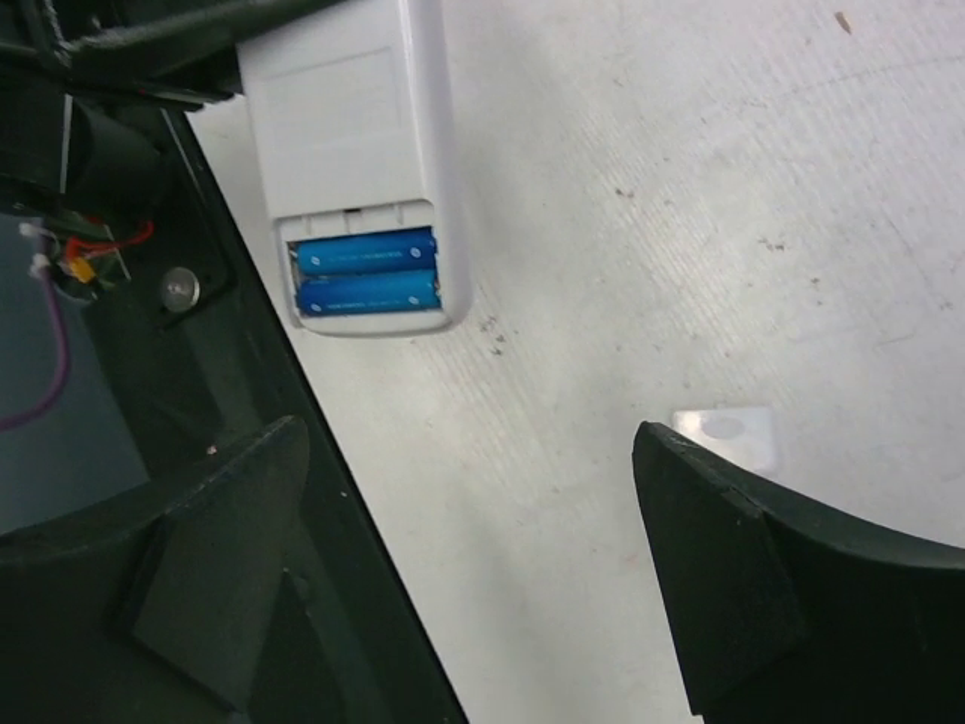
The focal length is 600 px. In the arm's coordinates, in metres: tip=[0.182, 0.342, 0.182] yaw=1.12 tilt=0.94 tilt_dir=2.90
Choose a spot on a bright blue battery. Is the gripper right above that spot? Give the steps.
Bright blue battery: pixel (407, 249)
Where the gripper would land: (563, 409)
Offset right in the picture ≈ -0.013 m
Offset up in the picture ≈ 0.045 m
Picture right, in the arm's axes = (cos(yaw), sin(yaw)) = (cos(1.12), sin(1.12)) = (0.436, 0.900)
Picture up, in the arm's axes = (-sin(yaw), cos(yaw)) = (-0.900, 0.436)
Move = offset right * picture right + offset up * picture up = -0.013 * (0.436, 0.900) + 0.045 * (-0.900, 0.436) = (-0.046, 0.008) m
Goal = tip + move = (0.182, 0.342) + (-0.046, 0.008) = (0.136, 0.350) m
Distance to move = sqrt((-0.046)^2 + 0.008^2) = 0.047 m
Lined up (within 0.02 m)? 0.047 >= 0.02, so no
